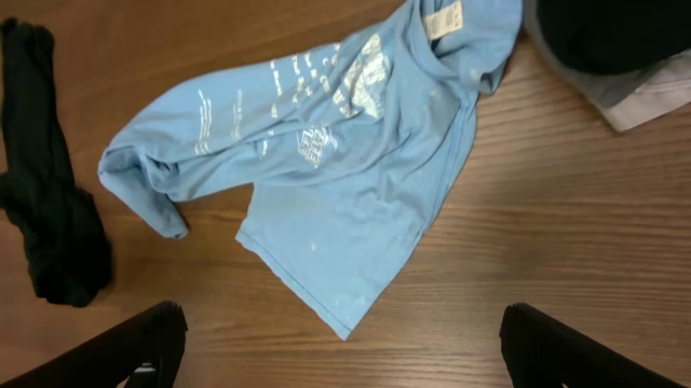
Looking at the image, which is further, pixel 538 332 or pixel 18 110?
pixel 18 110

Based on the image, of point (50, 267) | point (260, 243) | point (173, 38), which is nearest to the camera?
point (260, 243)

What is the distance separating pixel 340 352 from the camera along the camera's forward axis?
437mm

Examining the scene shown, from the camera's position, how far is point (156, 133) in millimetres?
482

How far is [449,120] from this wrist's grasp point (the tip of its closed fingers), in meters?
0.29

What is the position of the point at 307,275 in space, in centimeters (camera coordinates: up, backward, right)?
(-10.6, -44.6, -4.5)

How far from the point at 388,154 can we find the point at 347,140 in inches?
2.05

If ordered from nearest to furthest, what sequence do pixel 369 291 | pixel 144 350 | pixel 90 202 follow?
pixel 144 350
pixel 369 291
pixel 90 202

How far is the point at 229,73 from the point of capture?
44.6 cm

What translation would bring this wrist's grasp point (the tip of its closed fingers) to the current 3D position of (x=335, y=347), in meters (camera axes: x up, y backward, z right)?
(-0.161, -0.345, -0.009)

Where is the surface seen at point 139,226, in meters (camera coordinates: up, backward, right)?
(-0.056, -0.567, -0.330)

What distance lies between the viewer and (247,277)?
1.596ft

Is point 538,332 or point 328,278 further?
point 328,278

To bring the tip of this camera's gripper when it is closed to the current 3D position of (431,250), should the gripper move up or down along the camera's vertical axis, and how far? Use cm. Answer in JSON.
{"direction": "down", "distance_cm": 2.8}

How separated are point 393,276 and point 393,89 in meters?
0.20

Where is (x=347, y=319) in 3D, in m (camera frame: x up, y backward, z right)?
(-0.156, -0.428, 0.006)

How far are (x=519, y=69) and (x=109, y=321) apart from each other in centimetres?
74.2

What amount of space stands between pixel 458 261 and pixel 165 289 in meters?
0.45

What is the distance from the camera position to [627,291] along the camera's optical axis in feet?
1.02

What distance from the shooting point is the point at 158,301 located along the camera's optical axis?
565mm

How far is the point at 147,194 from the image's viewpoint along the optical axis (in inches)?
19.37

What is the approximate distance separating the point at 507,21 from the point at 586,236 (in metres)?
0.21

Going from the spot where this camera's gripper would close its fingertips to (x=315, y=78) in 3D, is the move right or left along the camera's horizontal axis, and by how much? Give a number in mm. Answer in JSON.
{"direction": "left", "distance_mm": 30}

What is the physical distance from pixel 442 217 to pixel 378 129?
118 mm

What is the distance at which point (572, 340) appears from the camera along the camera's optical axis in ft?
0.23

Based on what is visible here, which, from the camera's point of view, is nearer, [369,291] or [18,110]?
[369,291]

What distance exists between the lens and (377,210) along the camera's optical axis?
1.312 feet
